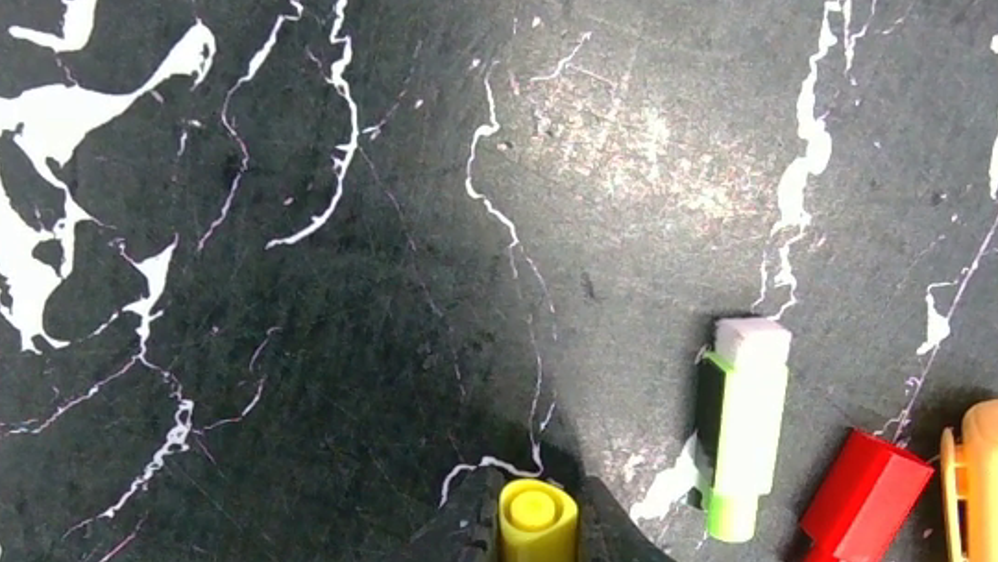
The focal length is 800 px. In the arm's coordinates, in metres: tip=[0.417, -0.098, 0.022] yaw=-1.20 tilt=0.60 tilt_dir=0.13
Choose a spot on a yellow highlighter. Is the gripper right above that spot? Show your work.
Yellow highlighter: at (538, 513)
Where the gripper would land: (536, 490)
Offset right in the picture ~ -0.003 m
Offset up in the picture ~ 0.006 m, after correcting for the viewing angle (in raw pixels, the point is below the landing spot)
Picture right, in the arm's axes = (cos(yaw), sin(yaw)) = (cos(-1.20), sin(-1.20)) = (0.362, -0.932)
Picture up, in the arm's axes = (-sin(yaw), cos(yaw)) = (0.932, 0.362)
Move = offset right * picture right + offset up * picture up = -0.003 * (0.362, -0.932) + 0.006 * (0.932, 0.362) = (0.005, 0.005) m
Target = tip + move = (0.417, -0.098) + (0.005, 0.005) = (0.422, -0.093) m
Length of the move = sqrt(0.005**2 + 0.005**2) = 0.007 m
Lined up (within 0.02 m)? 0.007 < 0.02, so yes
